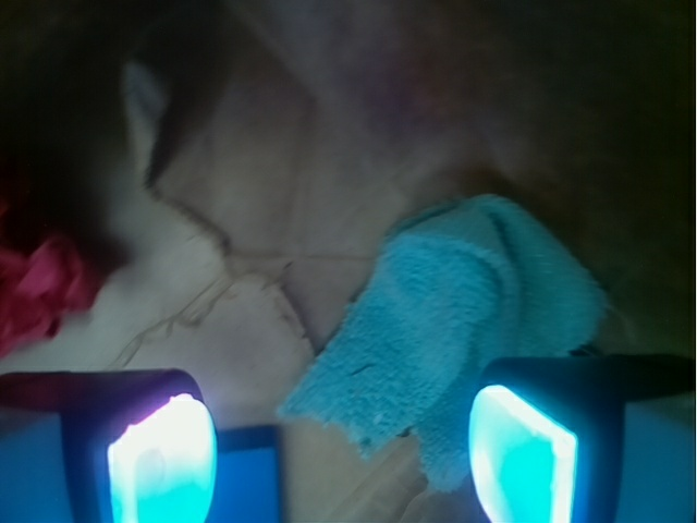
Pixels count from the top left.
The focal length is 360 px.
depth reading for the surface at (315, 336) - 12.4cm
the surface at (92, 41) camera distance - 10.3cm
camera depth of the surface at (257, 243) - 11.9cm
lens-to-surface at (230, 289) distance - 12.0cm
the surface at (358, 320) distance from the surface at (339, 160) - 5.3cm
